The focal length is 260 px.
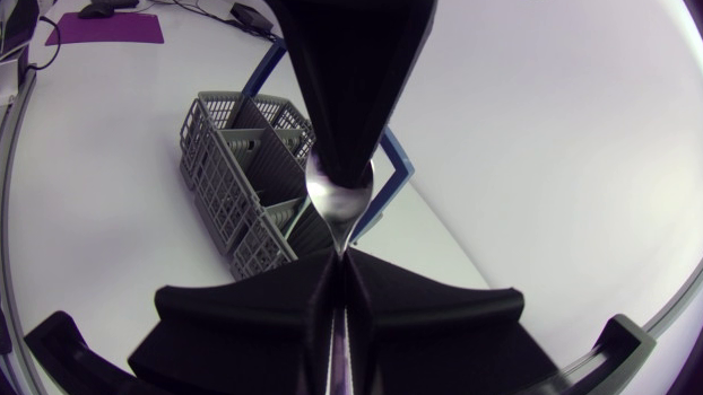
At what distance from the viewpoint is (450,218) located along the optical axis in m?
0.735

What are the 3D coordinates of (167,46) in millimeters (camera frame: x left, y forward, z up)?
(450, 428, 365)

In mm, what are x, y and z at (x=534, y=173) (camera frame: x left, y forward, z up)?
(-506, 579, 60)

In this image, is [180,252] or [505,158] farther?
[505,158]

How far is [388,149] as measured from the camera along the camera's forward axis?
0.201 metres

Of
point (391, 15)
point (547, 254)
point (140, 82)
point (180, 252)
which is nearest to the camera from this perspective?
point (391, 15)

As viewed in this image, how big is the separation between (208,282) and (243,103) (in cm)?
22.2

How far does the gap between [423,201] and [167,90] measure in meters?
0.706

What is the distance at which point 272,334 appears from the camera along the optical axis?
1.47 inches

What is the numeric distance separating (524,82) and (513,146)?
0.604 ft

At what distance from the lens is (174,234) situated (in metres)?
0.241

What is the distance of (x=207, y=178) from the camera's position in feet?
0.774

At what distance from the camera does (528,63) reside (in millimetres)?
513

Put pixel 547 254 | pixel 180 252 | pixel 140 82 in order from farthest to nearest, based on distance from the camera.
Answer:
pixel 547 254 → pixel 140 82 → pixel 180 252

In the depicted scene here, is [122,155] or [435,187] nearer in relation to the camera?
[122,155]

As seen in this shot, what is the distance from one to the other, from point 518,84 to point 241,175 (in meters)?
0.712

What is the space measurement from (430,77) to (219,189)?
674 mm

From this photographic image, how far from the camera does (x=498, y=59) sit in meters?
0.556

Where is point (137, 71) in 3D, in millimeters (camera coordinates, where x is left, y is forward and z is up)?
(416, 322, 240)

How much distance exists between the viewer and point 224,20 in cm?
73.1

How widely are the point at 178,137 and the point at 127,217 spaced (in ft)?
0.539

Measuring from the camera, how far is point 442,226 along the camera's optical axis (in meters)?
0.719
